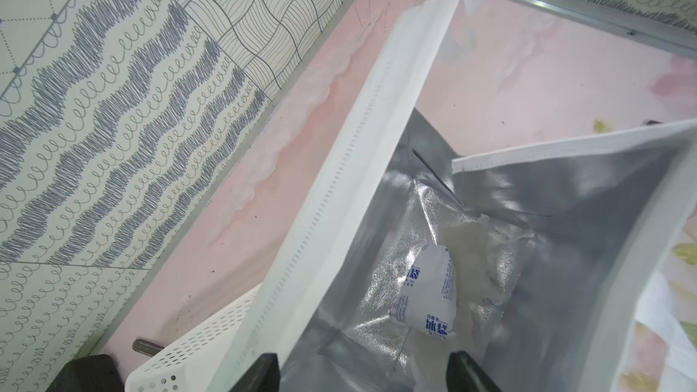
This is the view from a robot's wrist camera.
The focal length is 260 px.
How far off is the ice pack at (433,292) from the hand's fingertips?
Answer:
About 8.6 inches.
